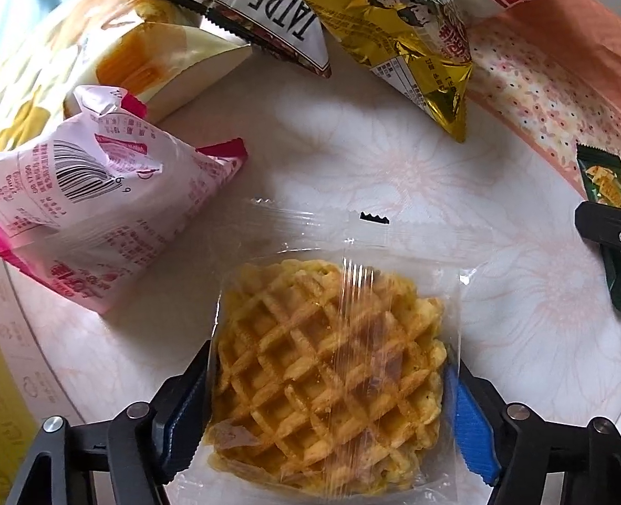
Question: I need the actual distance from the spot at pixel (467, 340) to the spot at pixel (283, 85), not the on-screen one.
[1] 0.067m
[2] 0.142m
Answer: [2]

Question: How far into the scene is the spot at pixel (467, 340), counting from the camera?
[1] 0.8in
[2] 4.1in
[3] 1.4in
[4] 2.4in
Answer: [2]

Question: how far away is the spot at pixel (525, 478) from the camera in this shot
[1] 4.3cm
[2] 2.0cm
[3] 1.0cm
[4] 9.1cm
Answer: [1]

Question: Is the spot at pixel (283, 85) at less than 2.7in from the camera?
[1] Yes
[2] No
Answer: [2]

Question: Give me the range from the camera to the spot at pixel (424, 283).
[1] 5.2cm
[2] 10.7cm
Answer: [2]

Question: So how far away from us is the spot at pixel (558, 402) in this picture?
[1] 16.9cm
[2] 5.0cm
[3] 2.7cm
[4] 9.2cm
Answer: [4]

